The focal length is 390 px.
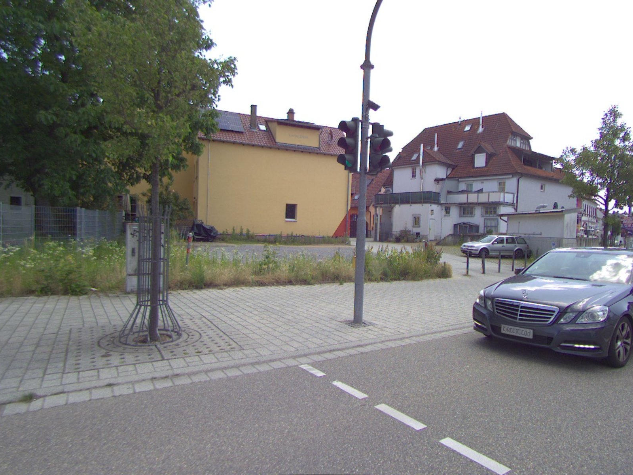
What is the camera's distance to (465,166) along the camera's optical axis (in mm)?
42002

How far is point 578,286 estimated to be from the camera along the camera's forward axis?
527cm

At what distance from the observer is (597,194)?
48.0 ft

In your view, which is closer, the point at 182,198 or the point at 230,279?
the point at 230,279

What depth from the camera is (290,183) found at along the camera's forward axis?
2915 centimetres

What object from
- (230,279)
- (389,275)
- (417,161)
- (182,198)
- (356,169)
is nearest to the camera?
(356,169)

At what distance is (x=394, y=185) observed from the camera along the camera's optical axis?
45.3 m

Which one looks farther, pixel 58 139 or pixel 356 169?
pixel 58 139

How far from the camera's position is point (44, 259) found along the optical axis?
863 centimetres

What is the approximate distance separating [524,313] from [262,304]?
470 cm

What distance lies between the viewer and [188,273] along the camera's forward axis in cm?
989

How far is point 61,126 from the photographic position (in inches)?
515

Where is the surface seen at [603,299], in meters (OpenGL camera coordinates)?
(3.77, -0.78, -5.04)

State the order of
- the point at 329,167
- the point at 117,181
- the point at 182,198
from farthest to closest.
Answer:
the point at 329,167
the point at 182,198
the point at 117,181

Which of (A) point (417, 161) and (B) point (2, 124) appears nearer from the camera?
(B) point (2, 124)

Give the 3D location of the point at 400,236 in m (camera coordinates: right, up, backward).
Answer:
(8.38, 0.07, -38.75)

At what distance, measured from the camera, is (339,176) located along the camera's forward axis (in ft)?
101

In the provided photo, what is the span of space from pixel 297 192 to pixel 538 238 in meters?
16.7

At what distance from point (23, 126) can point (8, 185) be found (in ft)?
27.3

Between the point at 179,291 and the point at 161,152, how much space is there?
429 centimetres

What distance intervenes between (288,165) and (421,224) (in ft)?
54.4

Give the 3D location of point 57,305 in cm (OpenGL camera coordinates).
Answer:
(-456, -116, -695)

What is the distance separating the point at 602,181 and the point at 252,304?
1363 cm
